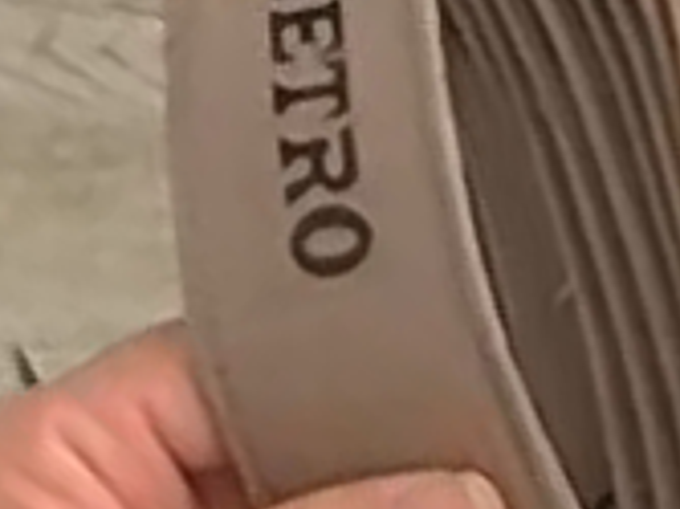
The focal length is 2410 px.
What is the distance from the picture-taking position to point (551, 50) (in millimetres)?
493

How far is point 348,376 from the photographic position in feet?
1.106

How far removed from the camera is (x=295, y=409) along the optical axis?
34.0 cm

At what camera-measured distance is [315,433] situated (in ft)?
1.114

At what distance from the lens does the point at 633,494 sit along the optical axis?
45.7 centimetres

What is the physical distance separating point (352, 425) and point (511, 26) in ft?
0.590

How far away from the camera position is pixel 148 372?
34.6 cm

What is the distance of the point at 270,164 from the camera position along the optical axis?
1.118 feet

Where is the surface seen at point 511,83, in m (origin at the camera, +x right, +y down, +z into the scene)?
(0.036, -0.036, 0.499)

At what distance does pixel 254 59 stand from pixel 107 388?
0.168 feet

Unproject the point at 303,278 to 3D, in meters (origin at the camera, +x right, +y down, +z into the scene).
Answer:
(-0.005, 0.003, 0.337)

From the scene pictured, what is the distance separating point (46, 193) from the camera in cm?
53.0

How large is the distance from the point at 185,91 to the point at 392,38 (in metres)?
0.031

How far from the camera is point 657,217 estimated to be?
469 millimetres

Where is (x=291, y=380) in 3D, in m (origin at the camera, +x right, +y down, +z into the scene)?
(-0.007, 0.018, 0.339)
